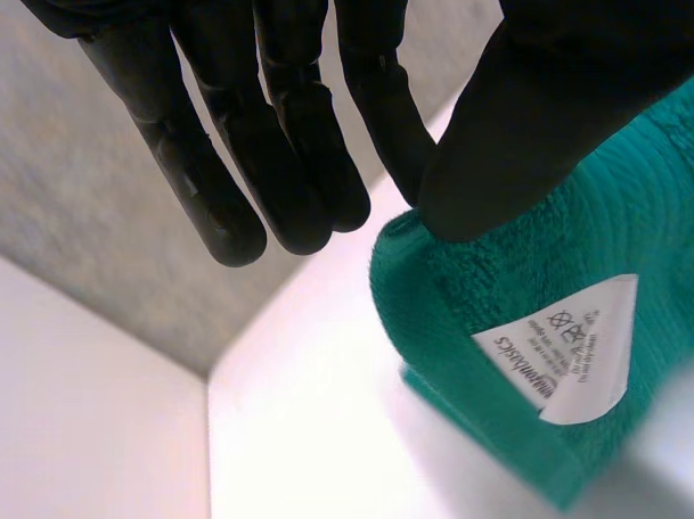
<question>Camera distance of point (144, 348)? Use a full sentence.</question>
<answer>The z-distance from the camera to point (144, 348) is 0.716 m.</answer>
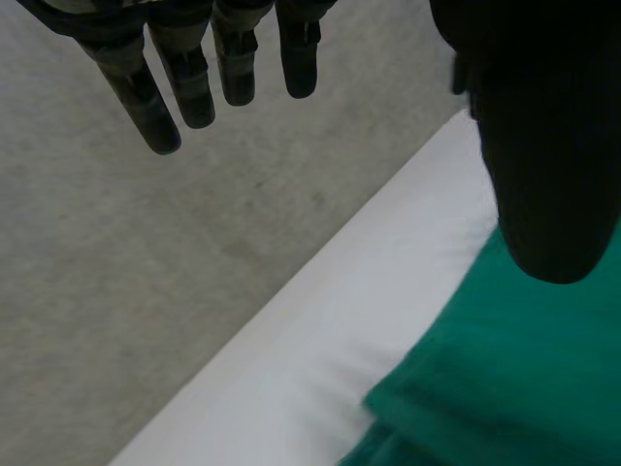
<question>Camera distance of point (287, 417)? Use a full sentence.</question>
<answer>The z-distance from the camera to point (287, 417) is 0.357 m.</answer>
